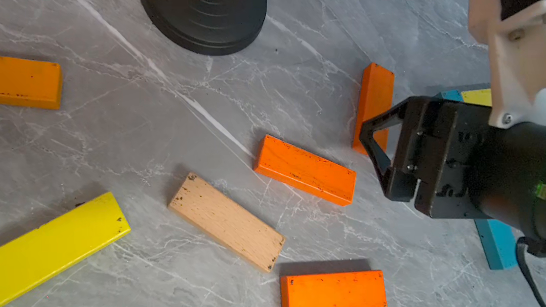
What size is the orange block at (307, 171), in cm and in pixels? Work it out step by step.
Physical size ≈ 8.9 cm
Opposite edges: (260, 153), (354, 189)
Apparent size = √((354 − 260)² + (189 − 153)²) = 101 px
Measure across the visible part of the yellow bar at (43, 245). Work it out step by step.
Physical size ≈ 2.9 cm
Opposite edges: (35, 229), (58, 273)
Apparent size = √((58 − 35)² + (273 − 229)²) = 50 px
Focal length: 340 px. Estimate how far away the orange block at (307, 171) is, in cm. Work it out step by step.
Depth = focal length × physical size / apparent size = 340 × 8.9 / 101 = 30.0 cm
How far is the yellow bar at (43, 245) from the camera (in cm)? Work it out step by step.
Depth = focal length × physical size / apparent size = 340 × 2.9 / 50 = 19.7 cm
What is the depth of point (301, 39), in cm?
33.8
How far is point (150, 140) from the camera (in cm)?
26.4
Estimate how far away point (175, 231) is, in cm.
25.4
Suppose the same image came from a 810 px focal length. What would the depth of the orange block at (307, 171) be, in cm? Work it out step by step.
Depth = focal length × physical size / apparent size = 810 × 8.9 / 101 = 71.4 cm
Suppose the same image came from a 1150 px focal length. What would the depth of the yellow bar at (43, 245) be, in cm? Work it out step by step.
Depth = focal length × physical size / apparent size = 1150 × 2.9 / 50 = 66.7 cm
